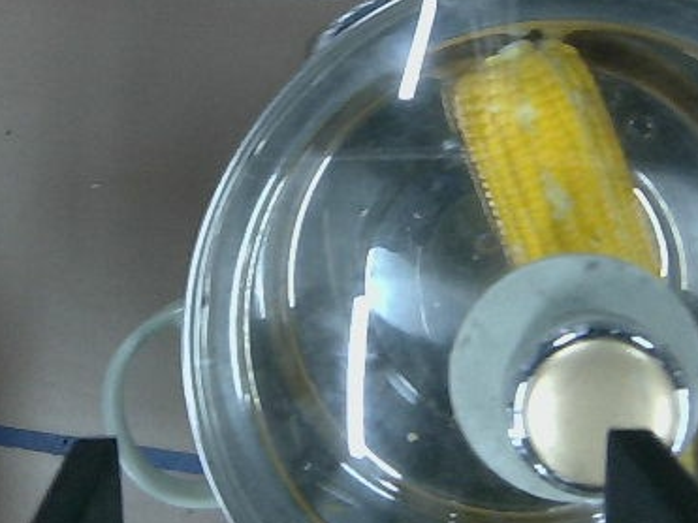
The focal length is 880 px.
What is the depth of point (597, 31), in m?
0.292
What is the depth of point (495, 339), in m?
0.235
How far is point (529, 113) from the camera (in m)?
0.307
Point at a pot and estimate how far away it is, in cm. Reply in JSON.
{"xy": [563, 198], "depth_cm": 30.7}
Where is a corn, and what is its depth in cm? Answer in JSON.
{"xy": [529, 115], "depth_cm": 30.7}
